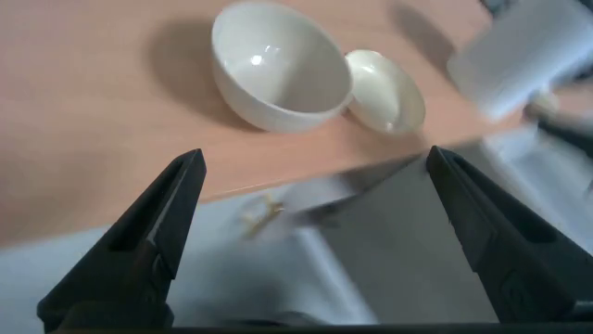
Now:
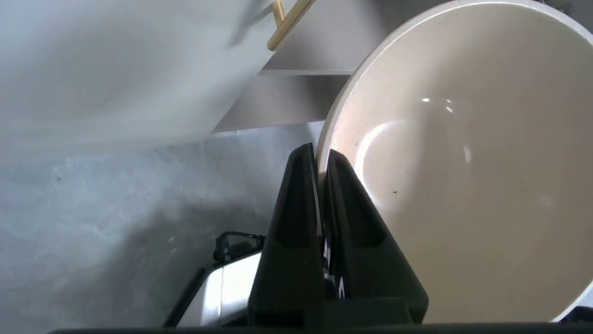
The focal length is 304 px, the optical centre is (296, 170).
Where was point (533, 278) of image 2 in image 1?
out of view
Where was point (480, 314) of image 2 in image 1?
out of view
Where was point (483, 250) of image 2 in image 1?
out of view
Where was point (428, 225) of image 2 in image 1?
out of view
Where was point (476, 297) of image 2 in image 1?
out of view
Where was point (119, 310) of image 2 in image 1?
out of view
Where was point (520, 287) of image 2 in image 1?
out of view
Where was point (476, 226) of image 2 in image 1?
out of view
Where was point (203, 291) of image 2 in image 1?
out of view
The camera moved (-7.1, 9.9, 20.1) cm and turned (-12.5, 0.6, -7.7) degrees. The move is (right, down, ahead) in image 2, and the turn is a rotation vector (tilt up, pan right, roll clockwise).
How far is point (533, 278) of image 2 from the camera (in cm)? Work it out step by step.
In image 1: out of view, so can't triangulate
Depth ≈ 15.7 cm
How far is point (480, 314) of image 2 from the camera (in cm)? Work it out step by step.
In image 1: out of view, so can't triangulate
Depth ≈ 15.0 cm
